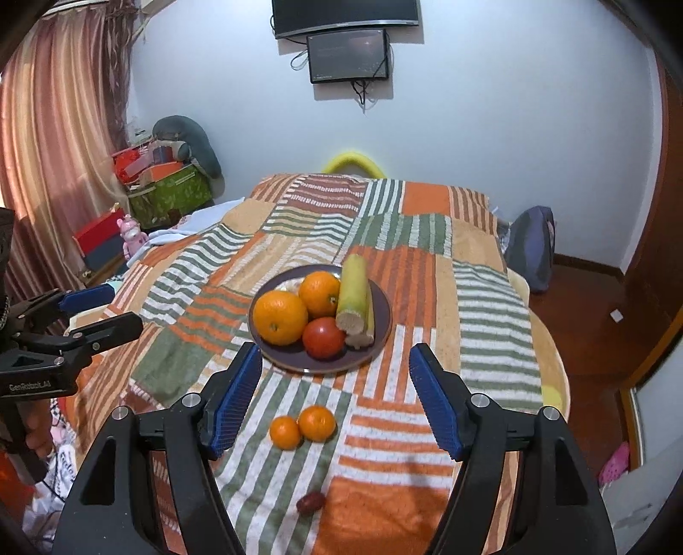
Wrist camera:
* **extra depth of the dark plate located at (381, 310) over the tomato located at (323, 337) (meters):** 0.06
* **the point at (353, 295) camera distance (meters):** 0.30
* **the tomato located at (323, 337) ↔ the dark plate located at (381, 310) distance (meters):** 0.10
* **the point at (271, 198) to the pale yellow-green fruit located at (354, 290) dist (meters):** 0.45
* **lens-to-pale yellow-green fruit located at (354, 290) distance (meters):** 0.30
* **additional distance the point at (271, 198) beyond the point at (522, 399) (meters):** 0.41
